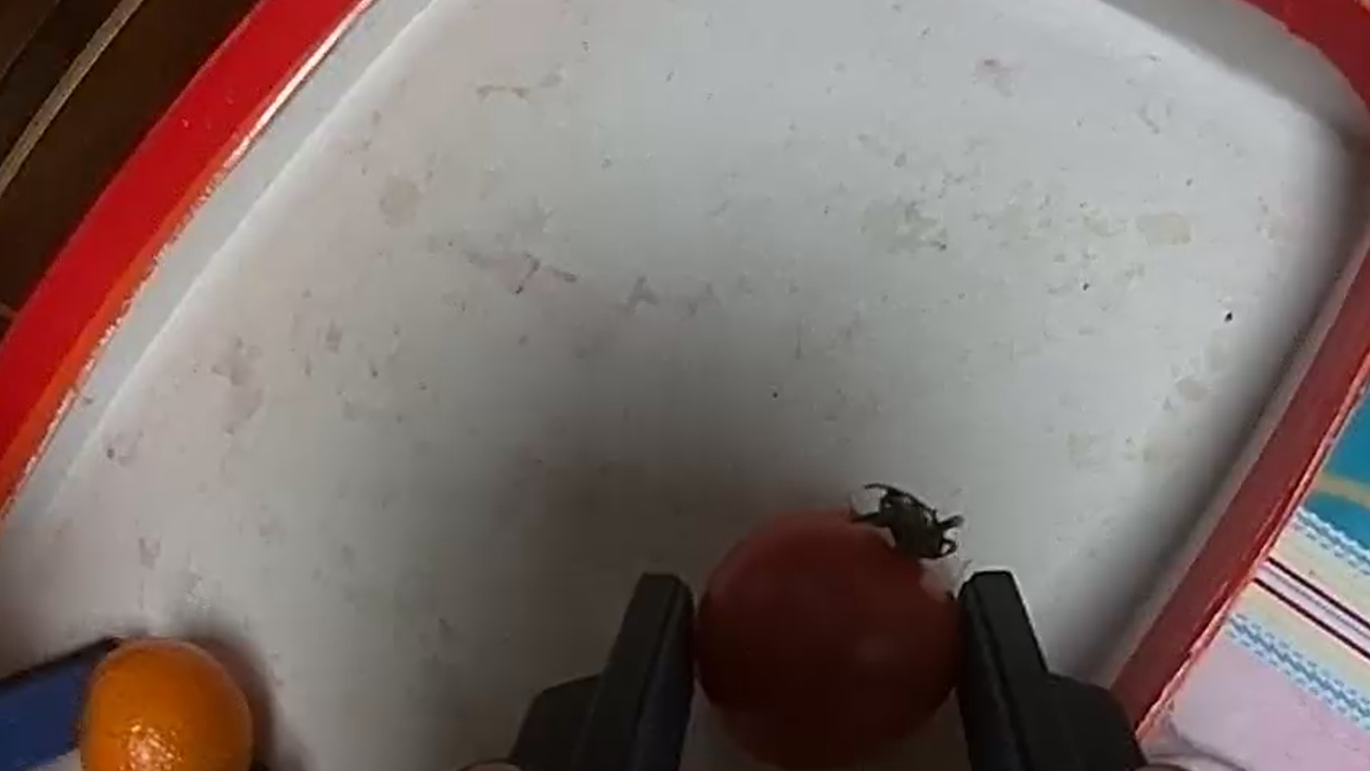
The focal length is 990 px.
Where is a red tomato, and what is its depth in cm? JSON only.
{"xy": [830, 658], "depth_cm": 10.4}
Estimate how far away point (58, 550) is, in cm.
17.4
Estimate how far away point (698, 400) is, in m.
0.157
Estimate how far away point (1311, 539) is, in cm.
13.4
